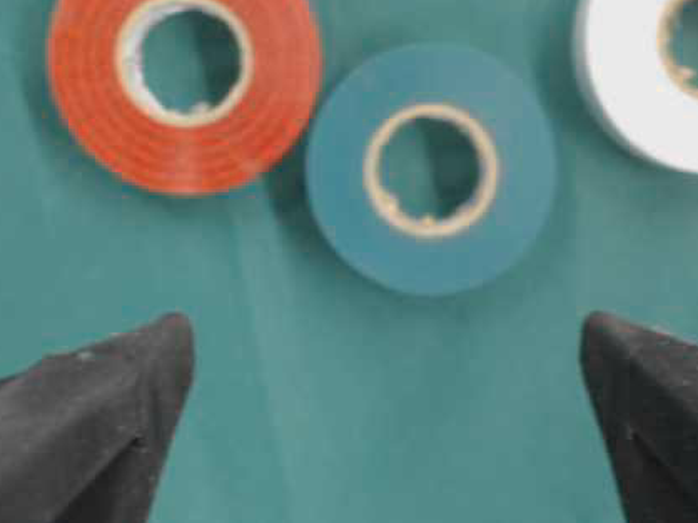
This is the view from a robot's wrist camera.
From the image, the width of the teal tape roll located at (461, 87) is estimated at 7 cm.
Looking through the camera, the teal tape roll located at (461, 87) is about 30 cm away.
